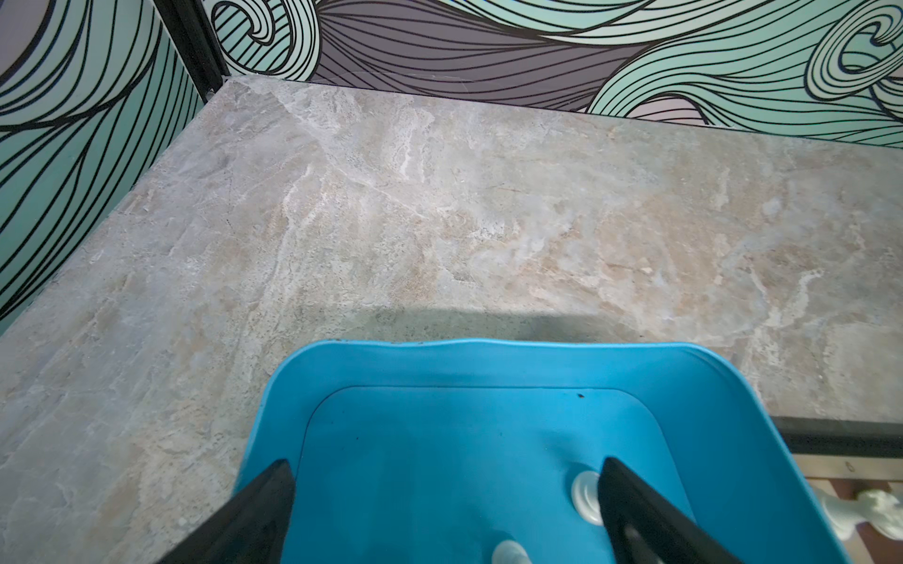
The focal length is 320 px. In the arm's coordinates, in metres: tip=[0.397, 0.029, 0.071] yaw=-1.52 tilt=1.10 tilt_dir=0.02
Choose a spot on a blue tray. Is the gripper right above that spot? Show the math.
Blue tray: pixel (437, 443)
Spot straight below the gripper: (434, 497)
Offset right in the picture ≈ 0.001 m
Offset up in the picture ≈ 0.021 m
Picture right, in the arm's axes = (cos(yaw), sin(yaw)) = (cos(-1.52), sin(-1.52)) = (0.051, -0.999)
Picture up, in the arm's axes = (-sin(yaw), cos(yaw)) = (0.999, 0.051)
Move = offset right * picture right + offset up * picture up = 0.001 * (0.051, -0.999) + 0.021 * (0.999, 0.051) = (0.021, 0.000) m
Target = tip + move = (0.397, 0.029) + (0.021, 0.000) = (0.418, 0.029) m
Length of the move = sqrt(0.021^2 + 0.000^2) = 0.021 m
Lined up (within 0.02 m)? 0.021 >= 0.02, so no
